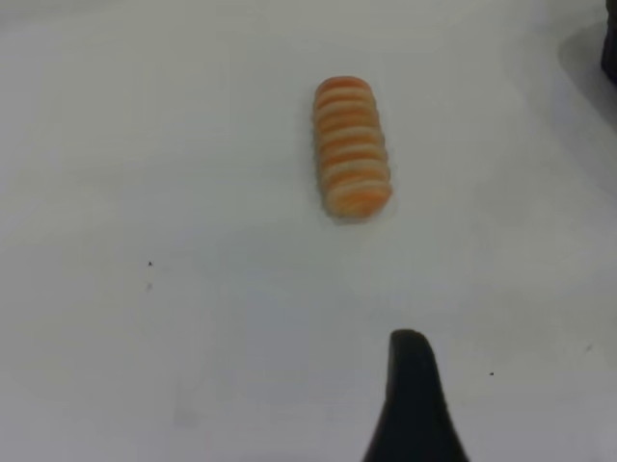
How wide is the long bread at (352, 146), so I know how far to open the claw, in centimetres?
6.5 cm.
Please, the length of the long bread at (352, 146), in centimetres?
14.1 cm.
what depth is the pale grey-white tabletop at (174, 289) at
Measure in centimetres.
49.9 cm.
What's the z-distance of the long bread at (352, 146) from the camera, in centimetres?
52.3 cm.
